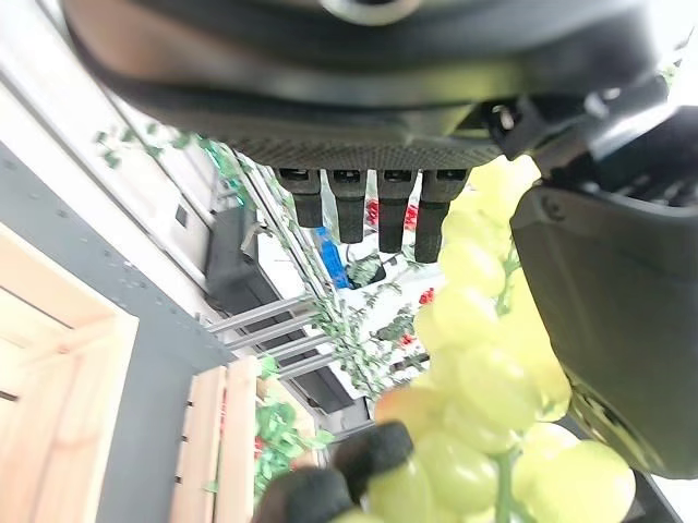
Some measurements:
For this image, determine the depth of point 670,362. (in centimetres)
About 7.1 centimetres.

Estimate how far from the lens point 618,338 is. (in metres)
About 0.069 metres.

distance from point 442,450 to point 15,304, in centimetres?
About 45.3 centimetres.

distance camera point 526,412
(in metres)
About 0.115 metres.

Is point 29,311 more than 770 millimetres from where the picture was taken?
No.

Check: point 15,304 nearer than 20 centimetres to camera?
No.

